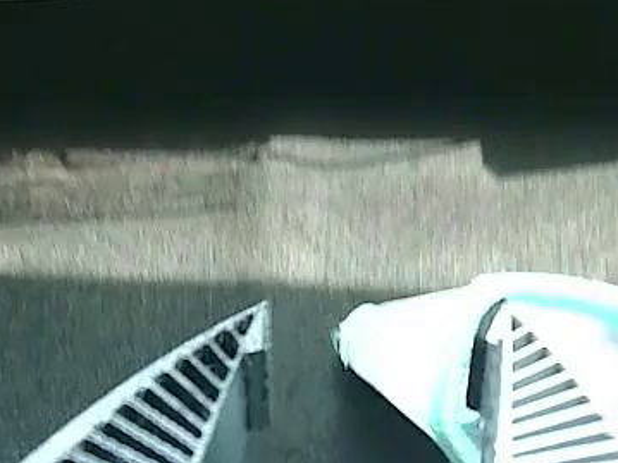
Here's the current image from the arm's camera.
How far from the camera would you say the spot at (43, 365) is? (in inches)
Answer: 15.7
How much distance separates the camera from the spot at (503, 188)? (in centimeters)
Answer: 37.0
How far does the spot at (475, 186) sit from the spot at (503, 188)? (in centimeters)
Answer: 1.3
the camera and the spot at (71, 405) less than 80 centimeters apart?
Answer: Yes.
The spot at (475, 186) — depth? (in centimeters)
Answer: 37.4
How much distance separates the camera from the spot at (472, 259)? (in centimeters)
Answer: 36.3
